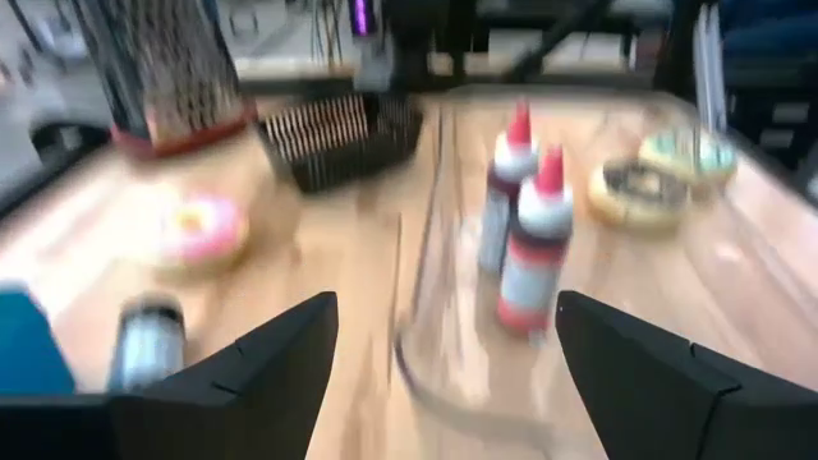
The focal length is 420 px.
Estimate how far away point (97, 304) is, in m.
0.294
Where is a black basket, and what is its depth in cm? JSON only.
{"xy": [345, 128], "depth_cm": 47.5}
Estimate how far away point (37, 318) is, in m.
0.216
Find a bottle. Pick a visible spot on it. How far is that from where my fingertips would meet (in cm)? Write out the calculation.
Where the fingertips would meet: at (451, 306), depth ≈ 11.0 cm
Bottle: at (515, 161), depth ≈ 25.0 cm
Ahead = object depth − fingertip depth = 25.0 − 11.0 = 14.0 cm
Right of the fingertips ≈ 5.2 cm
Down from the fingertips ≈ -6.3 cm
Total distance = √(ahead² + right² + down²) = √(14.0² + 5.2² + (-6.3)²) = 16.2 cm
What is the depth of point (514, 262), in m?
0.231
